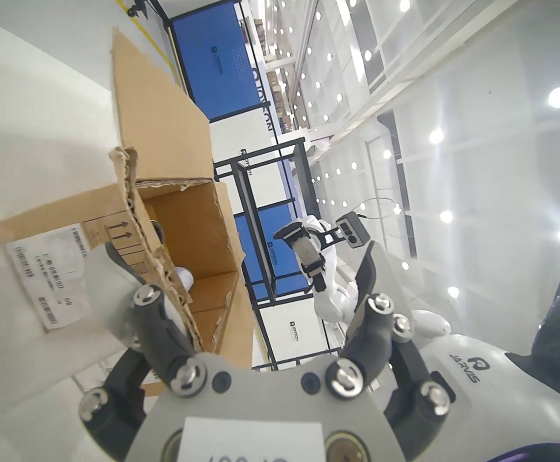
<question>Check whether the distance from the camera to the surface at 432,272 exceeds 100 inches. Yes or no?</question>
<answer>yes</answer>
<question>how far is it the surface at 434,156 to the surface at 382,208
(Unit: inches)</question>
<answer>approx. 59.3 inches</answer>
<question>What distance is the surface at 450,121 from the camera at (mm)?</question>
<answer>approx. 3616 millimetres</answer>
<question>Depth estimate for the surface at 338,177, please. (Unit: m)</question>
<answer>approx. 5.957 metres</answer>
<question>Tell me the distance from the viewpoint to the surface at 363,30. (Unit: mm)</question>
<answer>approx. 3778 millimetres</answer>
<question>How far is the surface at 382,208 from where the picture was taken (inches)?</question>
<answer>approx. 200.3 inches</answer>
